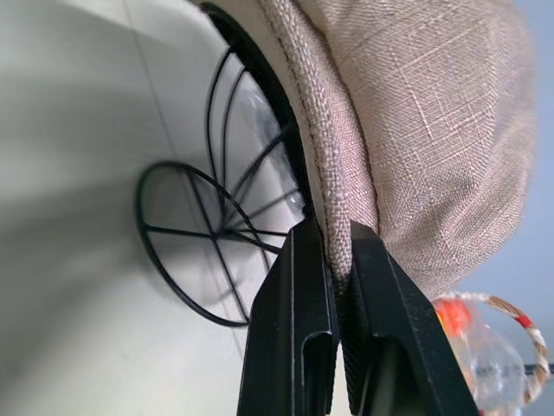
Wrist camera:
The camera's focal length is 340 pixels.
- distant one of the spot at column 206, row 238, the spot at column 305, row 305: the spot at column 206, row 238
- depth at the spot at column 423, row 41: 8.9 centimetres
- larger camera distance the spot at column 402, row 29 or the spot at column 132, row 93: the spot at column 132, row 93
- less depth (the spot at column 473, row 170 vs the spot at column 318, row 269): the spot at column 318, row 269
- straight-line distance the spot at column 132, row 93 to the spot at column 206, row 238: 12.5 centimetres
